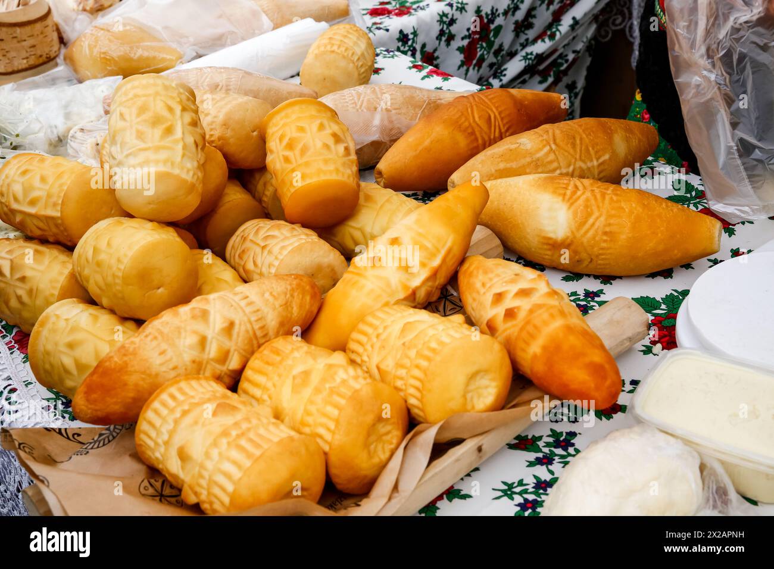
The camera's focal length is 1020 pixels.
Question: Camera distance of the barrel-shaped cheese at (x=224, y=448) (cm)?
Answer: Its depth is about 55.0 cm.

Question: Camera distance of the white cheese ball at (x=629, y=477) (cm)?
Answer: Its depth is about 55.4 cm.

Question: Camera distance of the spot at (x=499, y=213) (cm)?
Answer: Its depth is about 78.5 cm.

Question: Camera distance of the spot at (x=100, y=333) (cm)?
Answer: Its depth is about 65.1 cm.

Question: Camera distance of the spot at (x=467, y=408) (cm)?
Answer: Its depth is about 60.3 cm.

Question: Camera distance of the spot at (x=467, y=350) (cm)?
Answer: Its depth is about 59.6 cm.

